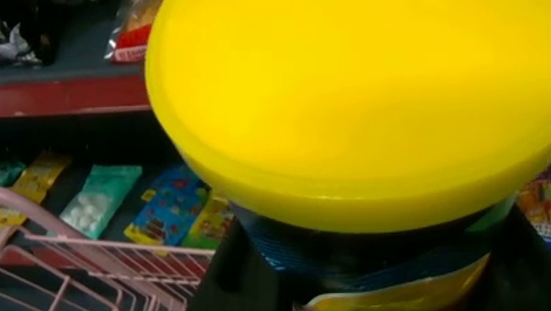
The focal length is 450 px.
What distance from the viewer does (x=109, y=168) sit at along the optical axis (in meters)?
1.022

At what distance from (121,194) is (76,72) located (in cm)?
43.6

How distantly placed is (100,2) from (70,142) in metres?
0.534

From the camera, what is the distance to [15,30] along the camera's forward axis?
1.938 feet

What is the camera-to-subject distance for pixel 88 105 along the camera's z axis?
1.817 feet

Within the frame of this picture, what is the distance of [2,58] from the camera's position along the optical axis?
61.6 centimetres

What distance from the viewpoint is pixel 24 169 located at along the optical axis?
1.128 metres

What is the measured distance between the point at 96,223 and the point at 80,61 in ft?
1.392

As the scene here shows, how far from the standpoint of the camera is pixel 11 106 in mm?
610

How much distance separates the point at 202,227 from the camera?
83.3 cm

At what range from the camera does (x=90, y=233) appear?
0.902m

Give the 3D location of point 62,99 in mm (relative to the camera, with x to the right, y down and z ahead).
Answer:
(-249, -65, 569)

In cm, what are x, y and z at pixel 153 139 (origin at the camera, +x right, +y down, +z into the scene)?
(-26.6, -3.3, 103.7)

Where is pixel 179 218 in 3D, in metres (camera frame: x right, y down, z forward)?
(-0.176, 0.118, 0.863)

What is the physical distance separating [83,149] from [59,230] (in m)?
0.539

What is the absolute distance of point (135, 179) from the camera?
0.980 meters
